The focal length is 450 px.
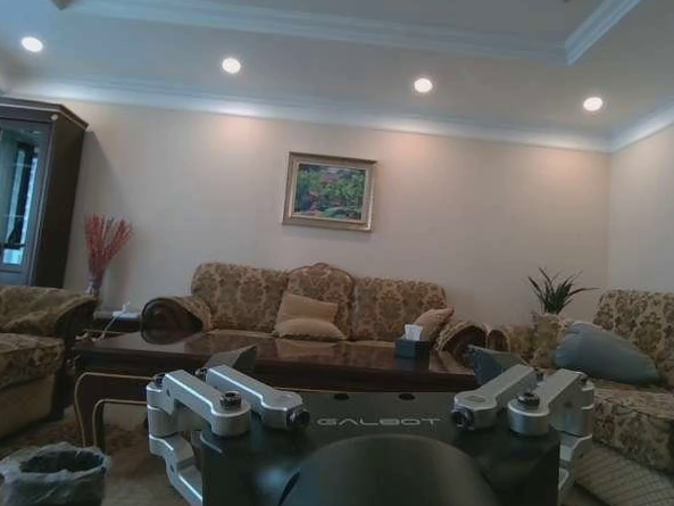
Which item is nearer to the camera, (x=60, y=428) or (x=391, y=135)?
(x=60, y=428)

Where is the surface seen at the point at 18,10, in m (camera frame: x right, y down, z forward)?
(-2.188, -1.668, 3.052)

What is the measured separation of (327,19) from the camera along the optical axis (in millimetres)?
3022

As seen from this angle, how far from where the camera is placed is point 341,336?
9.790 feet

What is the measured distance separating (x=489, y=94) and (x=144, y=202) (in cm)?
307.7

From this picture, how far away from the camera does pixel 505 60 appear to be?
123.16 inches

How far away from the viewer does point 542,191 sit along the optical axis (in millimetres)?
4064

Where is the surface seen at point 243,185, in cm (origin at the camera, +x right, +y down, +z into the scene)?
(-82.2, -59.4, 394.4)

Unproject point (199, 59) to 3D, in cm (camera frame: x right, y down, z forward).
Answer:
(-108.9, -153.5, 351.5)

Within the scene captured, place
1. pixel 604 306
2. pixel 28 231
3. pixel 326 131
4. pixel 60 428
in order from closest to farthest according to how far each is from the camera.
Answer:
pixel 60 428 → pixel 604 306 → pixel 28 231 → pixel 326 131

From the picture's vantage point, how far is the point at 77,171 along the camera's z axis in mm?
3851

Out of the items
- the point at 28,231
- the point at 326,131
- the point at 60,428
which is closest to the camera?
the point at 60,428

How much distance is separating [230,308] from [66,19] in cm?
236.5

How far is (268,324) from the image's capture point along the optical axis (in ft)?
11.391

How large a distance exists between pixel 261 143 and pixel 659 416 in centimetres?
343.2

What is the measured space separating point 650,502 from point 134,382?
1.885 meters

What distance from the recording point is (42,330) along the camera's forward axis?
2.219 meters

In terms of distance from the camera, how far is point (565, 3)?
266.1 centimetres

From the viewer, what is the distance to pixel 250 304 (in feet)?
11.521

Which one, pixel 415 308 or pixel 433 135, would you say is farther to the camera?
pixel 433 135

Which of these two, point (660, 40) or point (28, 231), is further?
point (28, 231)

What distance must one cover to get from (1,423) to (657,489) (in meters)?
2.550

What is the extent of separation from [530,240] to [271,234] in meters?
2.335
